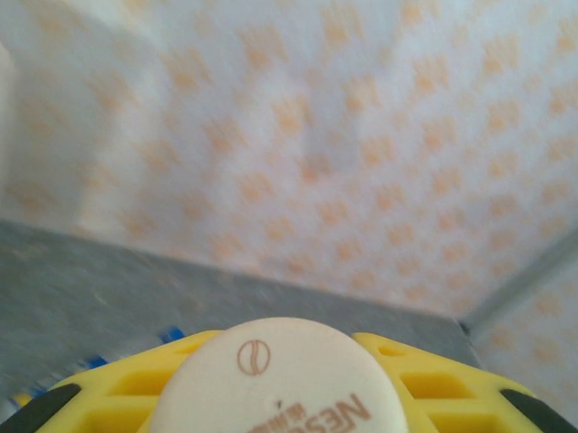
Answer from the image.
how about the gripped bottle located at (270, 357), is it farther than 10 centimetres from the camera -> No.
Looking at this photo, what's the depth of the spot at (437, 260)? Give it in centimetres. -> Roughly 71.3 centimetres.
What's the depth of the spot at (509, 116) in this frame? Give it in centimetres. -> Its depth is about 53.0 centimetres.
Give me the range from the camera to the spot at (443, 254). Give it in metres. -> I'd estimate 0.704 metres.
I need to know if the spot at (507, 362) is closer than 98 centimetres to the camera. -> Yes.
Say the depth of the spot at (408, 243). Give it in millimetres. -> Its depth is about 672 millimetres.
